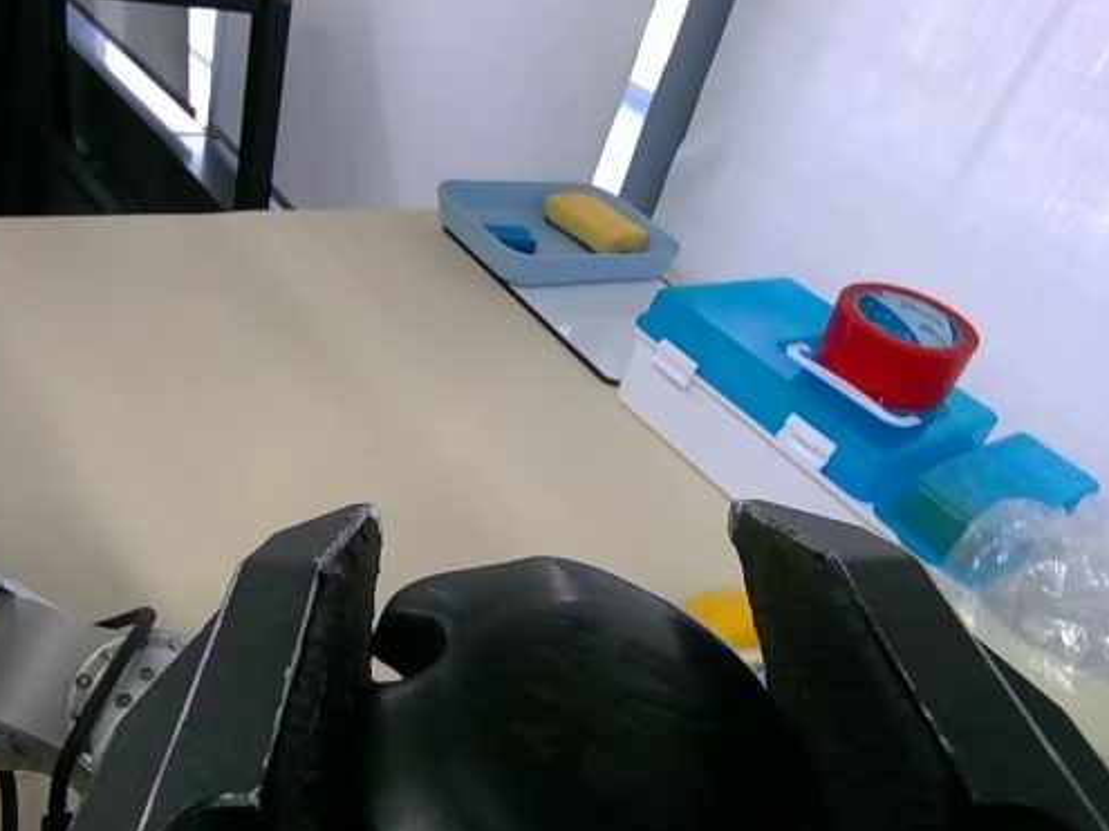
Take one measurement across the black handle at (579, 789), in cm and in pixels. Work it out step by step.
True span ≈ 3.9 cm
Edges: (361, 789), (809, 789)
Span in the image = 809 − 361 = 448 px
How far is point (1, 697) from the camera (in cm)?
30.4
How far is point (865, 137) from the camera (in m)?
0.94
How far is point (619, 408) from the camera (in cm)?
73.6
